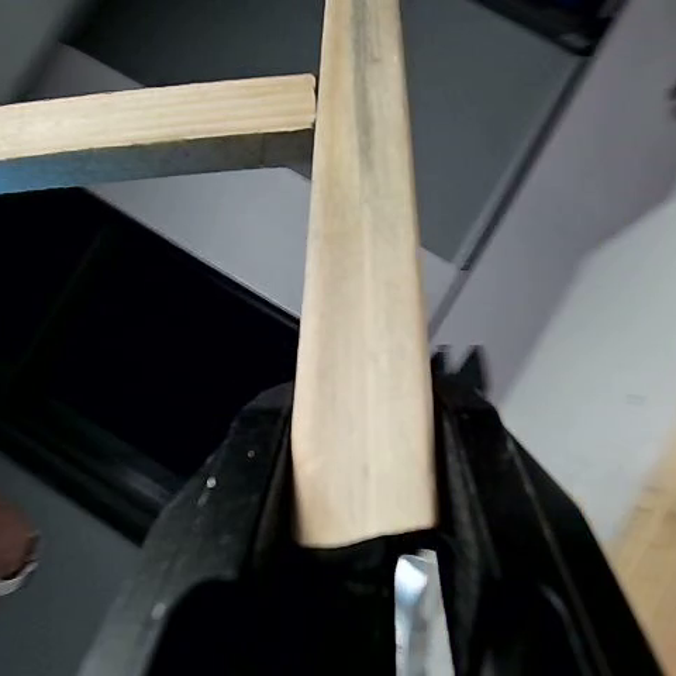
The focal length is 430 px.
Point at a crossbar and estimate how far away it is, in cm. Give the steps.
Position in the image: (126, 126)
Endpoints: (125, 90), (133, 179)
Size in the image = sqrt((133 - 125)**2 + (179 - 90)**2) = 89 px
Physical size ~ 2.6 cm
Depth = focal length * physical size / size in the image = 430 * 2.6 / 89 = 12.6 cm
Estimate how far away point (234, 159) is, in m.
0.12
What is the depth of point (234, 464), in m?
0.06
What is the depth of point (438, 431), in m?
0.07
